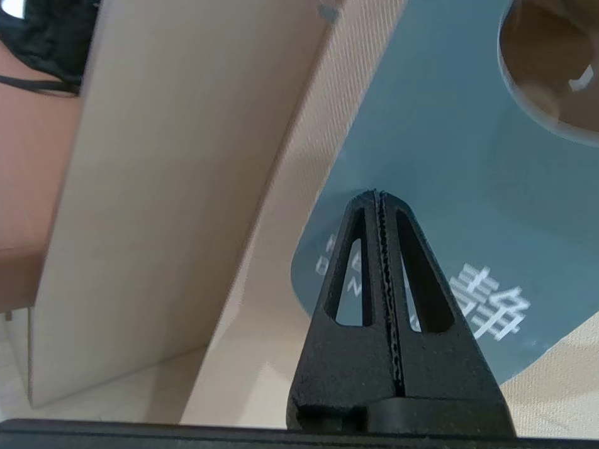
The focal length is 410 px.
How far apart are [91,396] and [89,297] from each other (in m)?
0.31

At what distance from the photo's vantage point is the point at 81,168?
63.4cm

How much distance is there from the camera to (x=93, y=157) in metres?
0.63

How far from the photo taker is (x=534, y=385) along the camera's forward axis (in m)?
0.19

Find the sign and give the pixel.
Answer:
(467, 181)

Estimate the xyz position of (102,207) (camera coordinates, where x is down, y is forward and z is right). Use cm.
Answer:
(-2.9, 69.5, -32.0)

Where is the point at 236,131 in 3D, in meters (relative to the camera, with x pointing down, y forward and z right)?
(-0.169, 0.749, -0.113)

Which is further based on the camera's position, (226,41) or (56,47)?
(56,47)

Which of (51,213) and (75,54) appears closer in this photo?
(51,213)

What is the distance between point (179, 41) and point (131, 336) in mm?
663

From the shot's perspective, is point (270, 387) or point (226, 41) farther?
point (226, 41)

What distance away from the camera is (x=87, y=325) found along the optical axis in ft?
2.81

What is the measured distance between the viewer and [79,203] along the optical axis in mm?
668

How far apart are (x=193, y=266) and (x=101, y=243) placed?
224mm

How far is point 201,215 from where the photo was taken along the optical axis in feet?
2.75

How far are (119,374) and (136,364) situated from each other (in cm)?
4.5

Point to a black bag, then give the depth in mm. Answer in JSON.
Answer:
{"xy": [46, 36], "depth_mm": 1048}

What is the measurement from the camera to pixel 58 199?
0.65 meters

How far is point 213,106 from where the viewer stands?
27.12 inches
